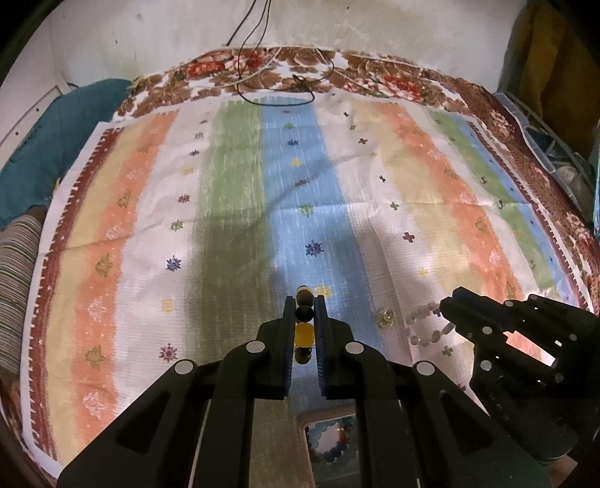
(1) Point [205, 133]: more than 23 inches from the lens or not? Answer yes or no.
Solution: No.
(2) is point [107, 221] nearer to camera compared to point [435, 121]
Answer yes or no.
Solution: Yes.
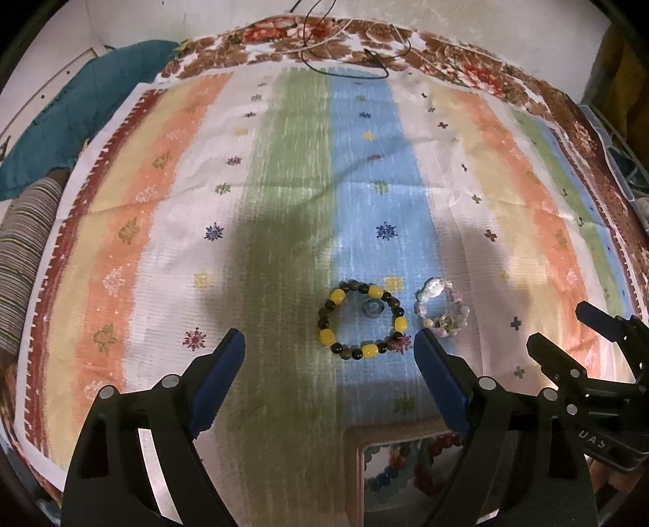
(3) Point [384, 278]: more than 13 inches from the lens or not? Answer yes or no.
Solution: No.
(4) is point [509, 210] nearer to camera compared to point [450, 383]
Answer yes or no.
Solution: No.
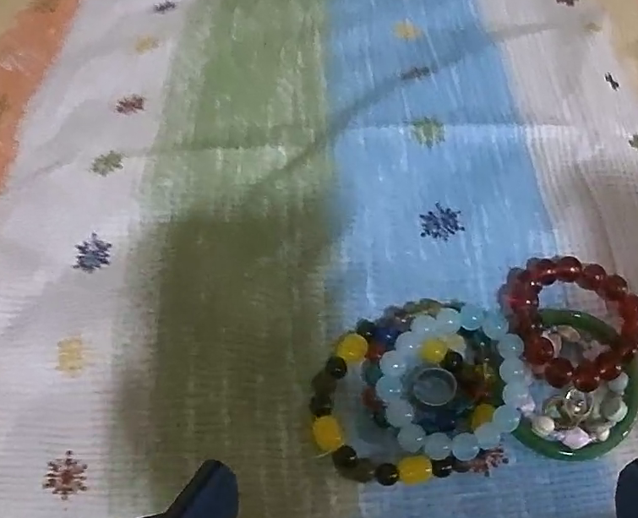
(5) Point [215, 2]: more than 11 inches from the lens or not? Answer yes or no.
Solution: Yes.
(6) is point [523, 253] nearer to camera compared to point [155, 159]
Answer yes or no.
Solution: Yes.
